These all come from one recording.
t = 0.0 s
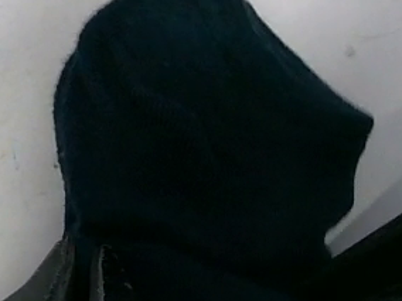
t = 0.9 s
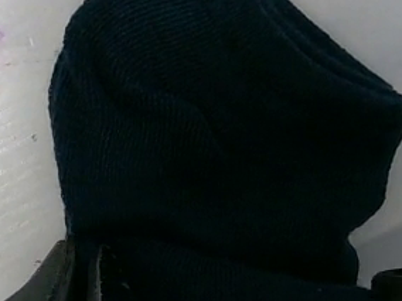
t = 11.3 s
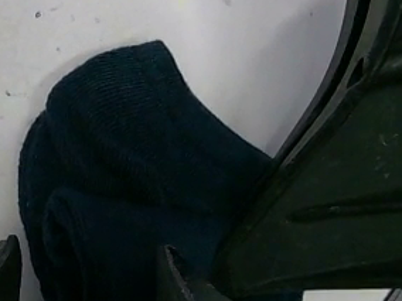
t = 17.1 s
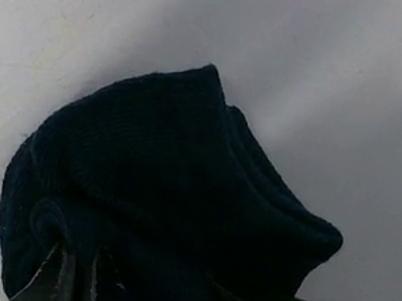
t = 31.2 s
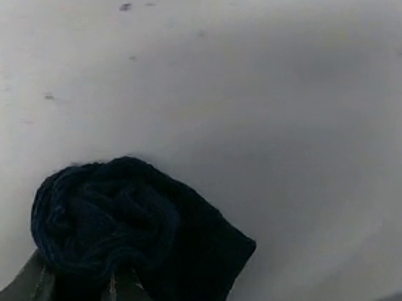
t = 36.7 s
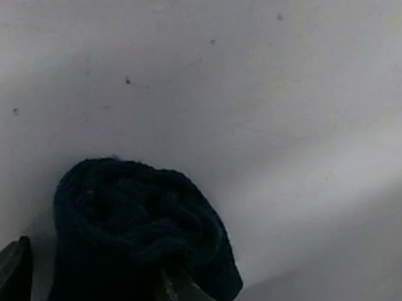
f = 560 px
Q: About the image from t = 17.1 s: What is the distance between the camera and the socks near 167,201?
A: 15.2 cm
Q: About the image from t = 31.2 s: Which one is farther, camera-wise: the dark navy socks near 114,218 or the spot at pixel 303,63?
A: The spot at pixel 303,63
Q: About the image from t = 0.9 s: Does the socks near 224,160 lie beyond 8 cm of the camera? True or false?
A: True
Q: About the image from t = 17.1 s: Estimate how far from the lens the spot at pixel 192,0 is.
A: 15.1 cm
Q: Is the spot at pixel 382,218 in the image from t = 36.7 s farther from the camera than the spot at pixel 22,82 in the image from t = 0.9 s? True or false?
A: True
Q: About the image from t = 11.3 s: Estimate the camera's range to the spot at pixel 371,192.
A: 16.4 cm
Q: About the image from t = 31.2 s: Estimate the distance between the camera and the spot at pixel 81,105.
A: 14.8 cm
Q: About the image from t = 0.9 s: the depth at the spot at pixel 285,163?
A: 15.8 cm
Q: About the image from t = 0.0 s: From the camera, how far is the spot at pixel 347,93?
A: 19.2 cm
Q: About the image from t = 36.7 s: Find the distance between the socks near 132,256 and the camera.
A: 13.1 cm
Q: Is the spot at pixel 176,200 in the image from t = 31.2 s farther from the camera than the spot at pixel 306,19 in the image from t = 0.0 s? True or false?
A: False
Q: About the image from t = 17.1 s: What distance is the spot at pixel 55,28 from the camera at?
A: 14.2 cm
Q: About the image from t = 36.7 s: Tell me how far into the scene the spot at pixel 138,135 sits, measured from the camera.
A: 14.9 cm
